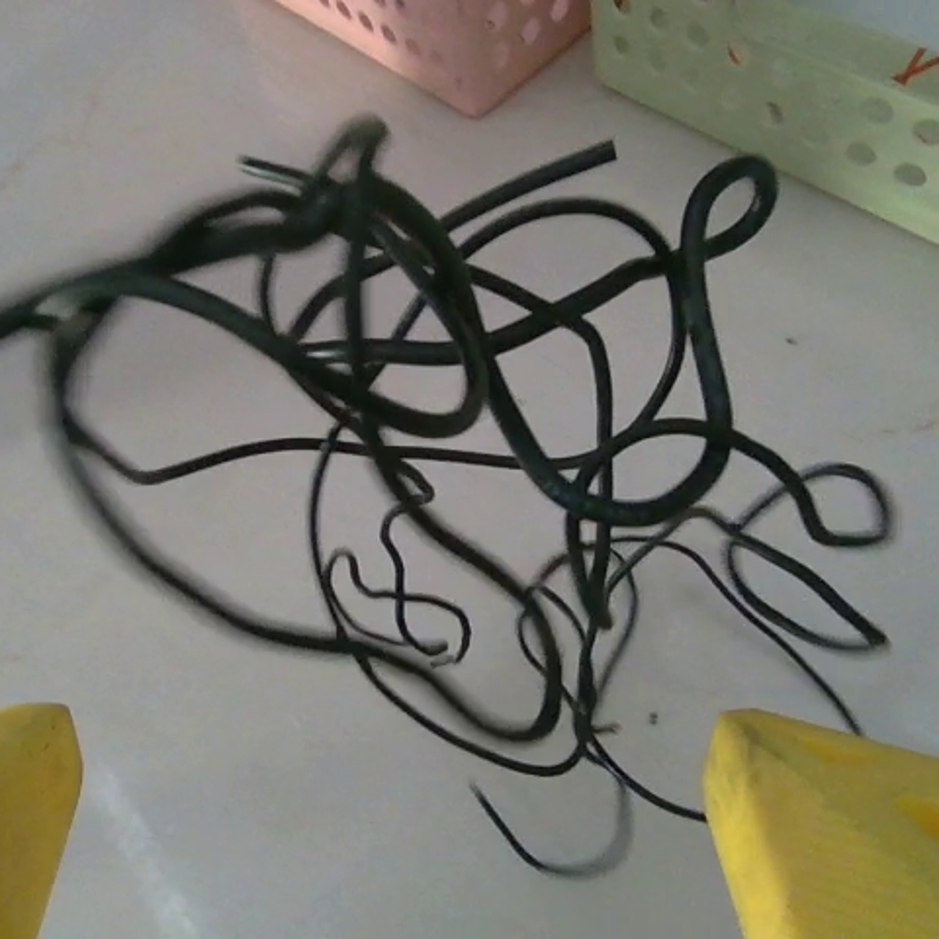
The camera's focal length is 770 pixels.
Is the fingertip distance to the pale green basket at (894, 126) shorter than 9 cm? no
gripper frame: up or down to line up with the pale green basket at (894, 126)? up
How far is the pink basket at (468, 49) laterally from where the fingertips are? right by 3 cm
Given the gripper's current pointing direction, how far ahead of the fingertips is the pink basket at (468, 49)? 24 cm
